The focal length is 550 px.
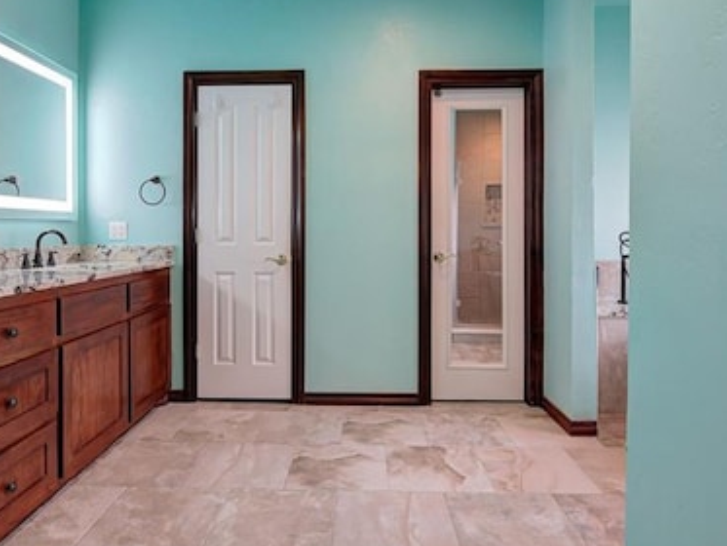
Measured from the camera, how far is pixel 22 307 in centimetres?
189

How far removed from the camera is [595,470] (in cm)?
258

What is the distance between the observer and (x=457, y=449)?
2.78 meters

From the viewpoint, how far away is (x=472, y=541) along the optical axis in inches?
77.4

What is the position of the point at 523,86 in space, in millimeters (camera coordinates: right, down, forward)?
(986, -1162, 3384)

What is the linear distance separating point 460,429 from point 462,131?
5.82 feet

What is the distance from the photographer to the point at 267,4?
3.30m

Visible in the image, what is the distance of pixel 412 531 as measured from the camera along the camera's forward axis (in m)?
2.02

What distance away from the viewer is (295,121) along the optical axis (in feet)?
11.0

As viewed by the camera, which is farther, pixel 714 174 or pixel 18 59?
pixel 18 59

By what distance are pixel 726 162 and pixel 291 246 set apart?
102 inches

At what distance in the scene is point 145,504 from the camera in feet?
7.19

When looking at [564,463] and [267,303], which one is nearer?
[564,463]

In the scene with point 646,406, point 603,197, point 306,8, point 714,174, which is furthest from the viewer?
point 603,197

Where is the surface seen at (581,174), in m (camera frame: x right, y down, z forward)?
(1.17, -0.54, 2.98)

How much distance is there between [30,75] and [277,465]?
2.39 metres

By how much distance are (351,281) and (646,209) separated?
2.16 meters

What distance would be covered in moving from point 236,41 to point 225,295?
1581mm

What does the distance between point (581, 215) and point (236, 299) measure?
208cm

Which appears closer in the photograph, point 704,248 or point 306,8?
point 704,248

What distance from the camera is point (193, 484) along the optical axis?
92.9 inches

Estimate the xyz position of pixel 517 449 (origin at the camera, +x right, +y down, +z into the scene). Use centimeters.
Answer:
(75, 85, 280)

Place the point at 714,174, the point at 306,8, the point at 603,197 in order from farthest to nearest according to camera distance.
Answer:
the point at 603,197, the point at 306,8, the point at 714,174
